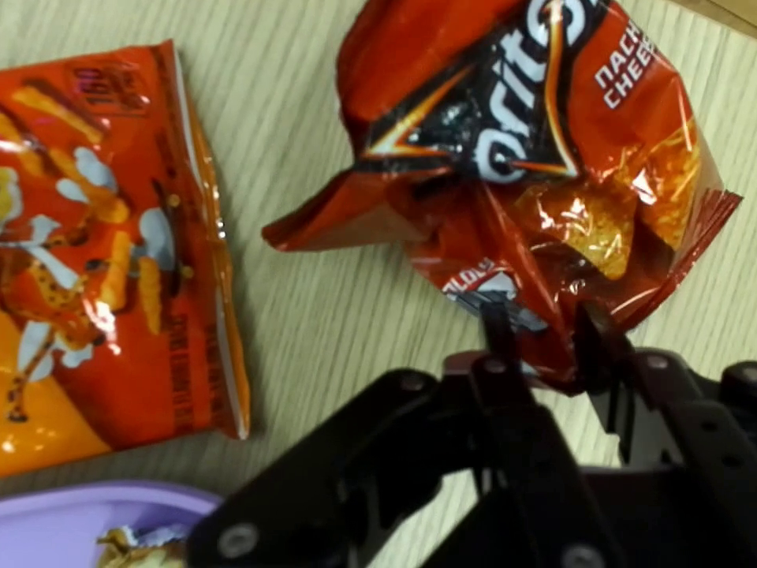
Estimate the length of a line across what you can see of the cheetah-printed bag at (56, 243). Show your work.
Physical span ≈ 10.2 cm
Edge pixels: (25, 66), (94, 456)
Apparent span = √((94 - 25)² + (456 - 66)²) = 396 px
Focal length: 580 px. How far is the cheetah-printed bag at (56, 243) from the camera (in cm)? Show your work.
Depth = focal length × physical span / apparent span = 580 × 10.2 / 396 = 14.9 cm
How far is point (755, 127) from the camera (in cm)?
21.8
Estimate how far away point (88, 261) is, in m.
0.146
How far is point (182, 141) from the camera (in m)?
0.166
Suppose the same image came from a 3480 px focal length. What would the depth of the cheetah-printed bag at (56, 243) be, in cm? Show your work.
Depth = focal length × physical span / apparent span = 3480 × 10.2 / 396 = 89.6 cm
